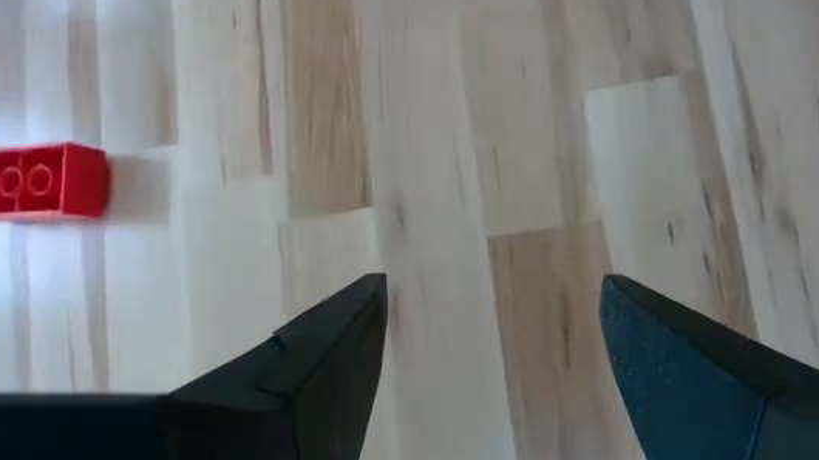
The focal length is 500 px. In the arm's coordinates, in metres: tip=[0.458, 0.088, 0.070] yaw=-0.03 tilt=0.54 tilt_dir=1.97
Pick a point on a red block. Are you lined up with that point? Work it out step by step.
Red block: at (42, 182)
Spot straight below the gripper: (536, 293)
Offset right in the picture ≈ -0.213 m
Offset up in the picture ≈ 0.048 m
Picture right, in the arm's axes = (cos(yaw), sin(yaw)) = (cos(-0.03), sin(-0.03)) = (1.000, -0.030)
Picture up, in the arm's axes = (-sin(yaw), cos(yaw)) = (0.030, 1.000)
Move = offset right × picture right + offset up × picture up = -0.213 × (1.000, -0.030) + 0.048 × (0.030, 1.000) = (-0.212, 0.054) m
New position = tip + move = (0.458, 0.088) + (-0.212, 0.054) = (0.246, 0.142) m
Distance to move = √((-0.212)² + 0.054²) = 0.219 m
Lined up (within 0.02 m)? 0.219 ≥ 0.02, so no
